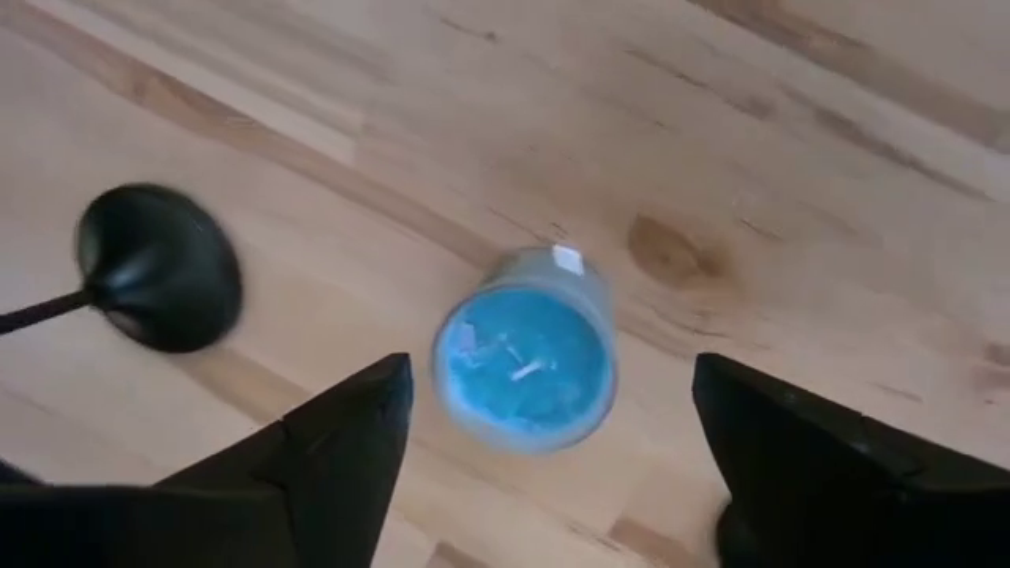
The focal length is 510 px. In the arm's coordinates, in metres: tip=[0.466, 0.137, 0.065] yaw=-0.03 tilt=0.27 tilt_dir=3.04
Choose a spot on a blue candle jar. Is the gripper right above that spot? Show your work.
Blue candle jar: pixel (524, 363)
Where the gripper would land: (586, 314)
Error right in the image ≈ -0.017 m
Error up in the image ≈ -0.017 m
Image right, in the arm's axes = (cos(yaw), sin(yaw)) = (cos(-0.03), sin(-0.03)) = (1.000, -0.030)
Image up, in the arm's axes = (-sin(yaw), cos(yaw)) = (0.030, 1.000)
Move = error right * image right + error up * image up = -0.017 * (1.000, -0.030) + (-0.017) * (0.030, 1.000) = (-0.018, -0.016) m
Goal = tip + move = (0.466, 0.137) + (-0.018, -0.016) = (0.448, 0.121) m
Length of the move = sqrt((-0.018)^2 + (-0.016)^2) = 0.024 m
Lined up (within 0.02 m)? 0.024 >= 0.02, so no
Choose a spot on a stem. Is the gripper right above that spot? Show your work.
Stem: pixel (22, 317)
Where the gripper would land: (586, 314)
Error right in the image ≈ -0.180 m
Error up in the image ≈ -0.012 m
Image right, in the arm's axes = (cos(yaw), sin(yaw)) = (cos(-0.03), sin(-0.03)) = (1.000, -0.030)
Image up, in the arm's axes = (-sin(yaw), cos(yaw)) = (0.030, 1.000)
Move = error right * image right + error up * image up = -0.180 * (1.000, -0.030) + (-0.012) * (0.030, 1.000) = (-0.180, -0.007) m
Goal = tip + move = (0.466, 0.137) + (-0.180, -0.007) = (0.286, 0.130) m
Length of the move = sqrt((-0.180)^2 + (-0.007)^2) = 0.180 m
Lined up (within 0.02 m)? 0.180 >= 0.02, so no
